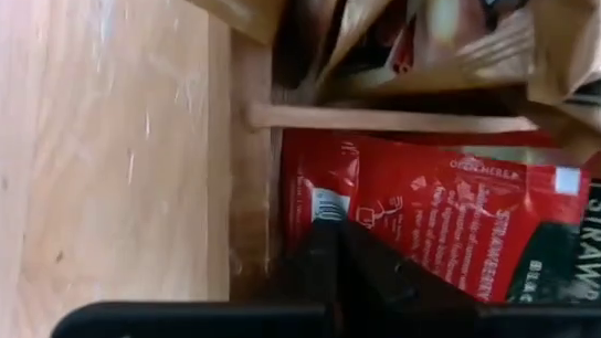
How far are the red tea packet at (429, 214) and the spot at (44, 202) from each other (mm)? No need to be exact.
roughly 105 mm

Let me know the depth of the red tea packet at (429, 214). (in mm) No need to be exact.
roughly 96 mm

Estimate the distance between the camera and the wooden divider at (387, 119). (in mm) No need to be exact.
roughly 92 mm

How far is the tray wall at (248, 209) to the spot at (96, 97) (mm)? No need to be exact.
roughly 52 mm

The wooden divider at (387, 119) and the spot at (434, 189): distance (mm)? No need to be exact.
roughly 23 mm

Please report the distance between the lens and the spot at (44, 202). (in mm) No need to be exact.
roughly 96 mm

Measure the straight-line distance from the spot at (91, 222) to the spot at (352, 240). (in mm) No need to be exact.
roughly 73 mm

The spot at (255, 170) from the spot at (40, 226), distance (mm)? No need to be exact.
roughly 61 mm

